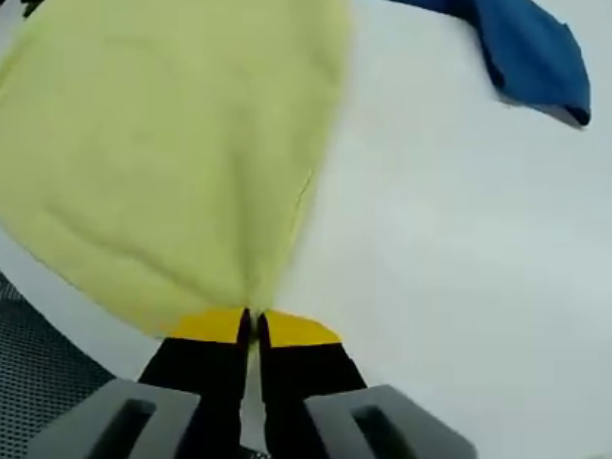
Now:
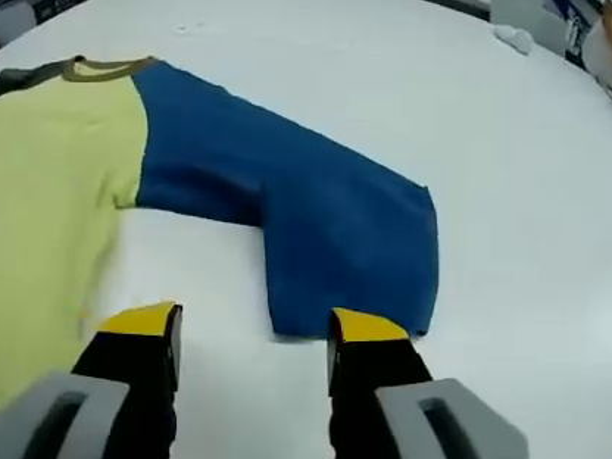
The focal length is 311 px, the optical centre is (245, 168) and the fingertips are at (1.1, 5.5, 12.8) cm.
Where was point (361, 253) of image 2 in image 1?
[543, 49]
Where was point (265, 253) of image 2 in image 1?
[480, 37]
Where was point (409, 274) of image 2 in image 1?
[574, 71]
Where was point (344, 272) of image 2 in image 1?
[538, 61]
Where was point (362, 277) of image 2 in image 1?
[549, 66]
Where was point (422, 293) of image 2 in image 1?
[584, 88]
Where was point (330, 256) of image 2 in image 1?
[526, 44]
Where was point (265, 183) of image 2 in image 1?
out of view
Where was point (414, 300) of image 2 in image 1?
[581, 91]
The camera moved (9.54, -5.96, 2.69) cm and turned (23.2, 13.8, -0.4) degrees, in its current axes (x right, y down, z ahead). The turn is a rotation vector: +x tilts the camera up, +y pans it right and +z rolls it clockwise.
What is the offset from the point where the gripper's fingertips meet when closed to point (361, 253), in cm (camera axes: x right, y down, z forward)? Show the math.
In image 1: (543, 49)
Lens distortion: too large to triangulate
Estimated depth ≈ 15.2 cm
Right of the camera ≈ 6.1 cm
Down from the camera ≈ 4.5 cm
From the fingertips = (right, down, depth) - fingertips = (6.1, 4.5, 15.2) - (1.1, 5.5, 12.8) = (5.0, -1.0, 2.4) cm
Is that point where the fingertips would close? no
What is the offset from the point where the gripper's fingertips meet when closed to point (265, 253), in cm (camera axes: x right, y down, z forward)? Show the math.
In image 1: (480, 37)
Lens distortion: too large to triangulate
Estimated depth ≈ 16.0 cm
Right of the camera = (x - centre x) × depth / focal length = (265 - 245) × 16.0 / 311 = 1.0 cm
Down from the camera = (y - centre y) × depth / focal length = (253 - 168) × 16.0 / 311 = 4.4 cm
From the fingertips = (right, down, depth) - fingertips = (1.0, 4.4, 16.0) - (1.1, 5.5, 12.8) = (-0.1, -1.1, 3.2) cm
Is that point where the fingertips would close? no
